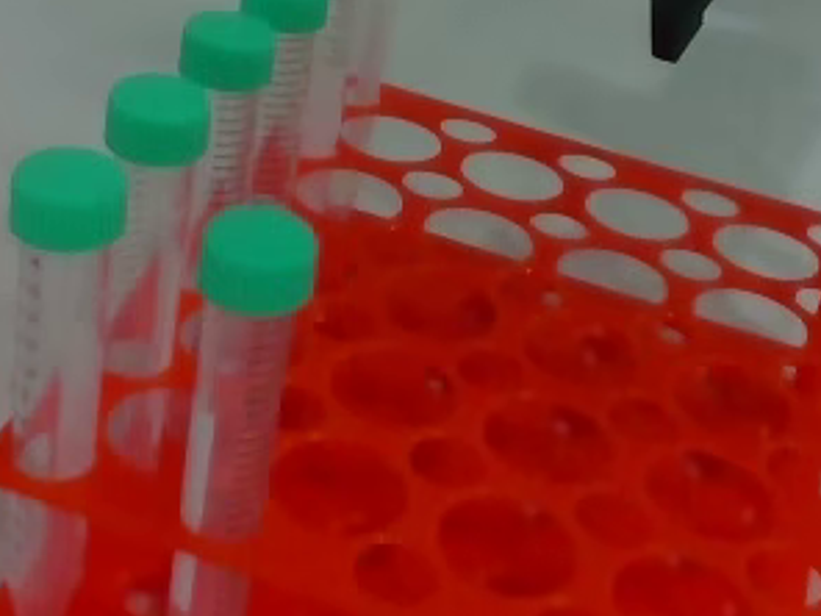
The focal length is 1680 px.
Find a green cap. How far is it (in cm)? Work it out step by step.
Location: (259, 253)
Edge pixels: (204, 254), (314, 267)
Size in the image = √((314 − 204)² + (267 − 254)²) = 111 px
Physical size ≈ 1.9 cm
Depth = focal length × physical size ÷ size in the image = 1680 × 1.9 ÷ 111 = 28.8 cm
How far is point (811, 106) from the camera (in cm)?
67.0
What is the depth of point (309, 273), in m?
0.299
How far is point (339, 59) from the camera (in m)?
0.441
